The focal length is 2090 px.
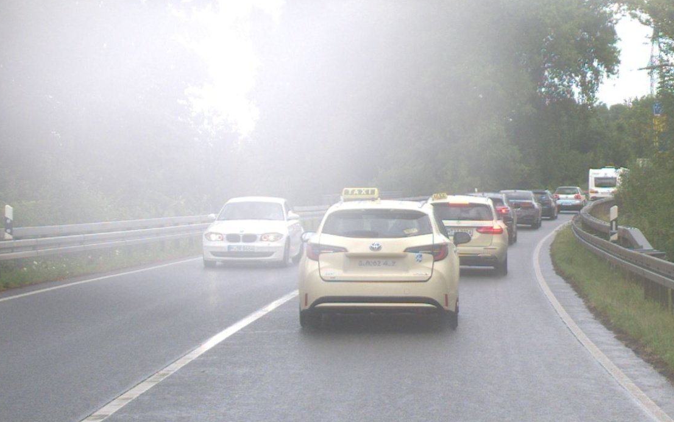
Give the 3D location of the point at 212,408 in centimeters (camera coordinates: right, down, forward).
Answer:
(-88, 138, 1473)

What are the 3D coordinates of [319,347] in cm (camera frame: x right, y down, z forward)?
(-18, 131, 2019)

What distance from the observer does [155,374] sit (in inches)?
692

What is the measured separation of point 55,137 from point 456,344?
2803cm

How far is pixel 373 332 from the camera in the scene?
22.7m

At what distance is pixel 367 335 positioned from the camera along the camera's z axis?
73.4 ft

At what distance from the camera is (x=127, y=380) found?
17.0m

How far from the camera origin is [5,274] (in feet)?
108

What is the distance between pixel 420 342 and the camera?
21.4 m

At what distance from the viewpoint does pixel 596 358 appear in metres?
19.3

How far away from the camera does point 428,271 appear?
22093 mm

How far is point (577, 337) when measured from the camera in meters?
22.0

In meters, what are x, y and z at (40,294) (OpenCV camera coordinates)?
(-4.24, 1.19, 30.07)
